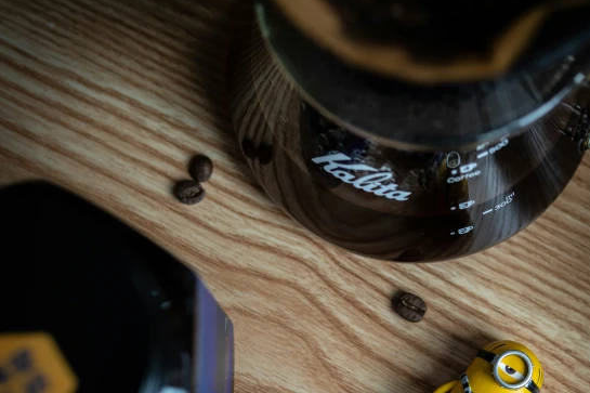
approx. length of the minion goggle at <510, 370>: 2 cm
